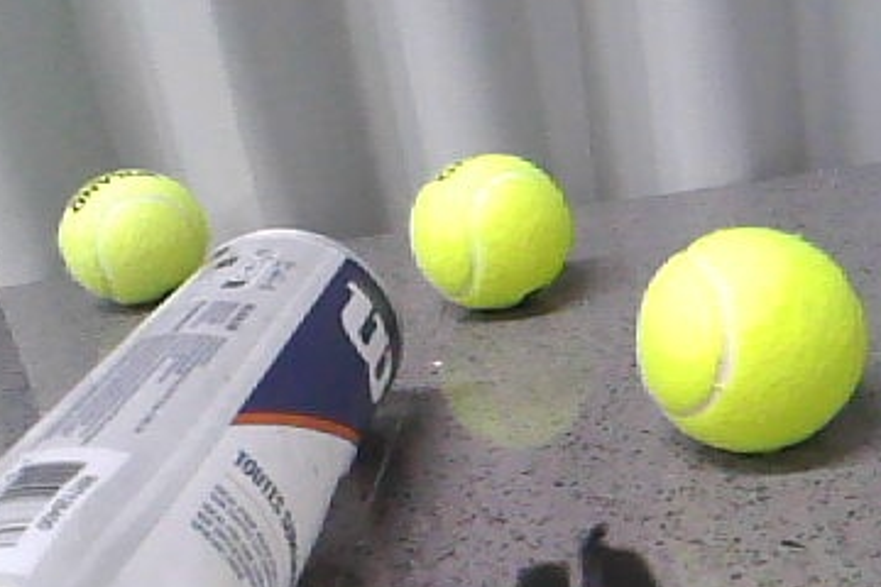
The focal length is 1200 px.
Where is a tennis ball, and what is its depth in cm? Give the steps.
Pixel: (752, 338)
Endpoints: (637, 339), (867, 339)
Apparent size = 867 - 637 = 230 px
Actual size ≈ 6.6 cm
Distance = focal length · actual size / apparent size = 1200 · 6.6 / 230 = 34.4 cm
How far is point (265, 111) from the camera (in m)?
0.650
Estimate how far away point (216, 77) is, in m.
0.637
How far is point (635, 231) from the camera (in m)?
0.593
